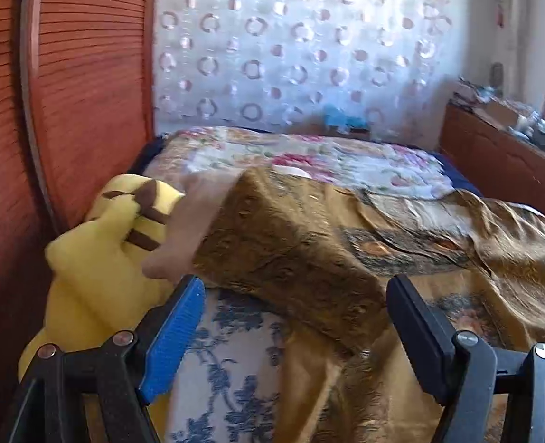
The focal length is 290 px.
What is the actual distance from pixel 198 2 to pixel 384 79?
4.739 ft

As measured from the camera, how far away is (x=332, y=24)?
164.2cm

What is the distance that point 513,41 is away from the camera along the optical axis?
4.162 feet

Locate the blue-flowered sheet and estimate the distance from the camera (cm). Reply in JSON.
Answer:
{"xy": [231, 366], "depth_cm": 20.6}

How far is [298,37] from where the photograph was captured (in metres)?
1.703

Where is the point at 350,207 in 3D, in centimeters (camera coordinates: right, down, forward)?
(10.9, -1.9, 40.2)

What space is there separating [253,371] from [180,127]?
212.3 cm

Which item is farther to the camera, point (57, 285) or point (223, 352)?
point (57, 285)

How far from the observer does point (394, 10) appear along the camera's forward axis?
60.62 inches

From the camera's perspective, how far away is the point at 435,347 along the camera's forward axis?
0.221ft

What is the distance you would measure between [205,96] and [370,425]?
212.0 cm

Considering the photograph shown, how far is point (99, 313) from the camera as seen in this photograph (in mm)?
309

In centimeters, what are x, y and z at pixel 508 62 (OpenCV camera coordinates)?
(173.8, -116.2, 139.5)

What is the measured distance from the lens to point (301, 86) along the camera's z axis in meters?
1.898

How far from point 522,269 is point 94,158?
3.276 ft

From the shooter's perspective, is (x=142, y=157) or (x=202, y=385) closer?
(x=202, y=385)

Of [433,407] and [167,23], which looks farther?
[167,23]

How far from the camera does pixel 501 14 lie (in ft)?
4.279

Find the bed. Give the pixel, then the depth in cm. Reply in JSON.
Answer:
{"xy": [315, 161], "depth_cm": 116.4}

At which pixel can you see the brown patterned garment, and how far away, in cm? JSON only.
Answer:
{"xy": [483, 266], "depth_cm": 29.6}

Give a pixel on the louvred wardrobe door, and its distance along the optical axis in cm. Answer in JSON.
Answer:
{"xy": [79, 66], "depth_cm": 54.9}

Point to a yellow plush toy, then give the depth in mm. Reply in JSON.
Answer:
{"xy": [102, 261], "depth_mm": 344}
